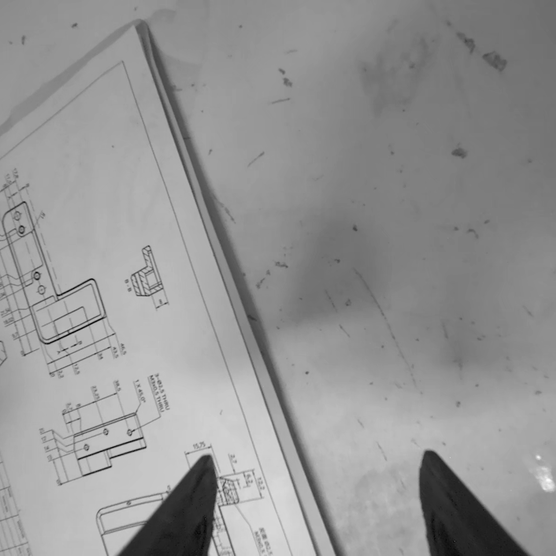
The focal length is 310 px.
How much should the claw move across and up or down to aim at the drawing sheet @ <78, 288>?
Left: 120 millimetres and up: 15 millimetres
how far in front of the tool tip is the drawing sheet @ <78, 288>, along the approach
85 millimetres
